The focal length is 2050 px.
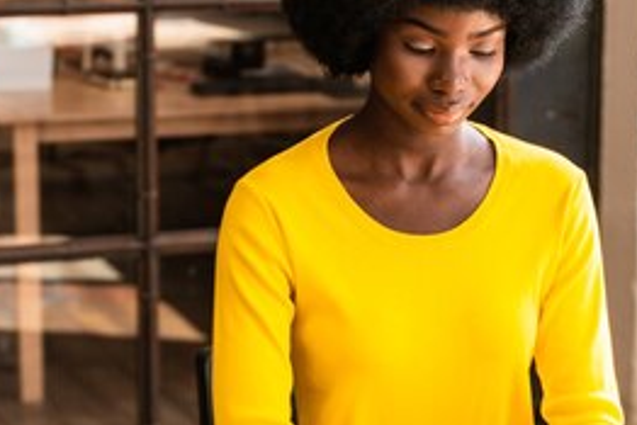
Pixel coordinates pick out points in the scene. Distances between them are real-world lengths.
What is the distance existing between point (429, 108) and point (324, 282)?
217 mm

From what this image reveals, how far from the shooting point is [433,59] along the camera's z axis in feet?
7.13

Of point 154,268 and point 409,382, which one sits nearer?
point 409,382

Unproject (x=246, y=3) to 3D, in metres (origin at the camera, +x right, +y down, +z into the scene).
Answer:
(-0.14, -0.40, 3.94)

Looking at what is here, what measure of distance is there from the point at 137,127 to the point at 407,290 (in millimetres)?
1784

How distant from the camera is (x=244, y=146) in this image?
402 centimetres

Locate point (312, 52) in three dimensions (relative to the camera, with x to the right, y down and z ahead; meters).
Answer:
(-0.01, -0.18, 2.36)

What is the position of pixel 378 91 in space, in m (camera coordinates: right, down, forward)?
(0.07, -0.13, 2.26)

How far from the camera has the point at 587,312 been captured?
90.0 inches

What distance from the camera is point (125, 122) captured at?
390 centimetres

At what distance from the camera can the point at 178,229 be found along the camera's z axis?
3.99 m

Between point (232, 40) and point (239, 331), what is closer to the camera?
point (239, 331)

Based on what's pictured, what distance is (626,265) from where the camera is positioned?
4.24m

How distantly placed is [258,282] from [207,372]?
18cm

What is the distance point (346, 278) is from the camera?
2192 millimetres

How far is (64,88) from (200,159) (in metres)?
0.31

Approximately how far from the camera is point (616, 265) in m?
4.27

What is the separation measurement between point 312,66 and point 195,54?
246mm

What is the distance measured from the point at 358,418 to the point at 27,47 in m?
1.76

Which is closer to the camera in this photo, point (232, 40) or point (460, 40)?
point (460, 40)

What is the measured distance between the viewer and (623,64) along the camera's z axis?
4.19 metres
